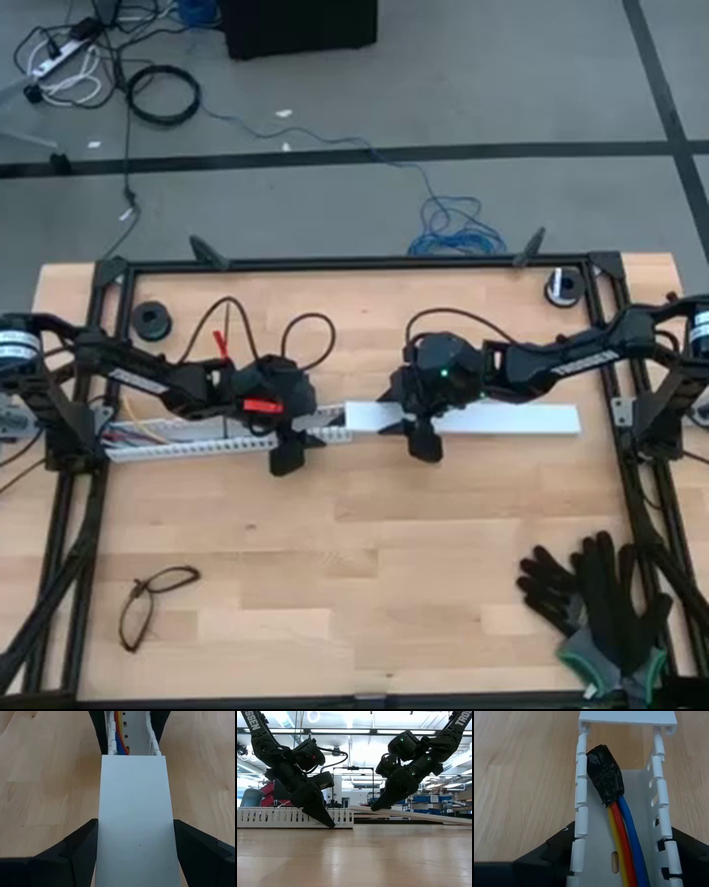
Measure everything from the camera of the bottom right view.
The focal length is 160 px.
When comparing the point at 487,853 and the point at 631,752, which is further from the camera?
the point at 631,752

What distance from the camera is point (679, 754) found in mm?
144

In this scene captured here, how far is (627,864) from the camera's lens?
3.71 inches

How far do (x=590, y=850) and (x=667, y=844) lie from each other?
52 mm

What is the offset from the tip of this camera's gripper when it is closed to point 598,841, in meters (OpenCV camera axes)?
(-0.010, 0.009, 0.000)

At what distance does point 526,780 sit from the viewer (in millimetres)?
128

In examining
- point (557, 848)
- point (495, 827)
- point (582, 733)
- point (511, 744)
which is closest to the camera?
point (557, 848)

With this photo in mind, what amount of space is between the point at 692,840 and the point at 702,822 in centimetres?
6.3

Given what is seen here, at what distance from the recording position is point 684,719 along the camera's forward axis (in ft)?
0.540

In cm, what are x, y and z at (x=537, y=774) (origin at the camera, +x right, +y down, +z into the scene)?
(-4.3, -2.0, 13.1)

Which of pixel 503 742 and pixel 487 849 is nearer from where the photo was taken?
pixel 487 849

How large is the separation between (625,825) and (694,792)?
7.4 cm

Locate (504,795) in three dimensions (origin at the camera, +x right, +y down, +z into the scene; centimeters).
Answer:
(-6.5, -0.2, 12.2)

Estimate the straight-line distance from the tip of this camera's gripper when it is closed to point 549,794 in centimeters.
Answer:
5.5

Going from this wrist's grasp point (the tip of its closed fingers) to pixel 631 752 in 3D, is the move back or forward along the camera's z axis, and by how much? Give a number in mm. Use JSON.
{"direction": "forward", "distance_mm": 34}

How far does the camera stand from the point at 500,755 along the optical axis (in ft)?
0.451

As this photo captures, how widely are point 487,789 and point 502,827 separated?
3.5cm

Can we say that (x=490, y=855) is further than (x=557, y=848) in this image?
Yes

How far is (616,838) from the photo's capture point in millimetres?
103

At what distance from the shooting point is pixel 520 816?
0.381 ft

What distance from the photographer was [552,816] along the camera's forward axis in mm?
117

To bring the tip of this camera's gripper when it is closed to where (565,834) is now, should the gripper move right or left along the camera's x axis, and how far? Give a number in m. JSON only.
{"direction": "left", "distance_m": 0.029}

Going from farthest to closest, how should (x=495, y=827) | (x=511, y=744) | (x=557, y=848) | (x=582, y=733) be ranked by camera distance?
1. (x=511, y=744)
2. (x=495, y=827)
3. (x=582, y=733)
4. (x=557, y=848)

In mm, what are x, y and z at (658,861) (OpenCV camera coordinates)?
(37, 34, 85)

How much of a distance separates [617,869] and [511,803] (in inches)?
3.51

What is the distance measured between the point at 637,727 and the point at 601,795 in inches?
3.80

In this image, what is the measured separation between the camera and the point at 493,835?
0.362 ft
